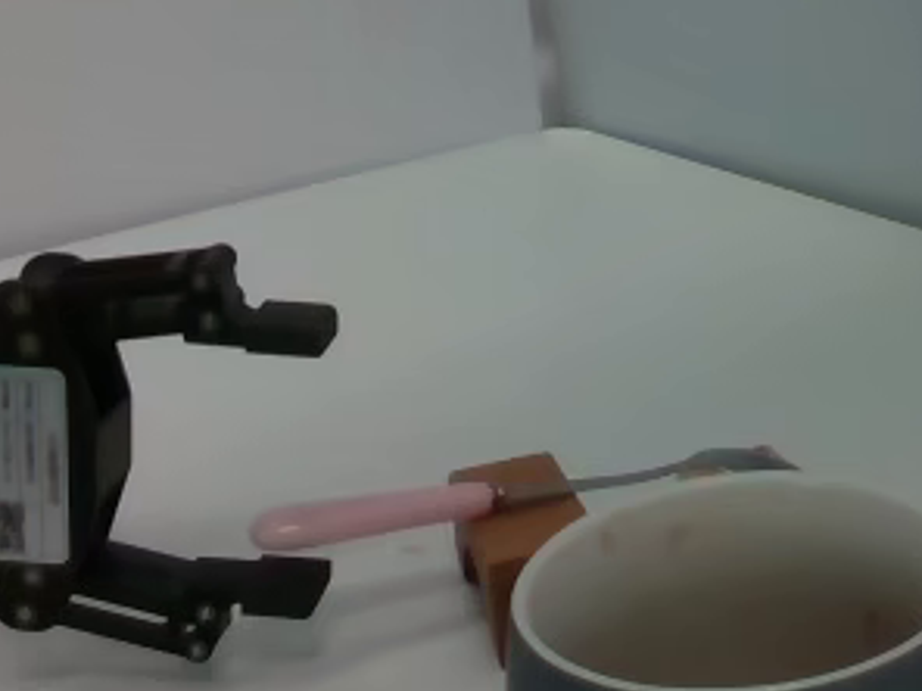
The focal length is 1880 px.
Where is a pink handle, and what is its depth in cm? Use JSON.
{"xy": [319, 524], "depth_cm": 47.7}
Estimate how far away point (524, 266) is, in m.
0.80
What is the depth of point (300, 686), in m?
0.47
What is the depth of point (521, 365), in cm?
67.9
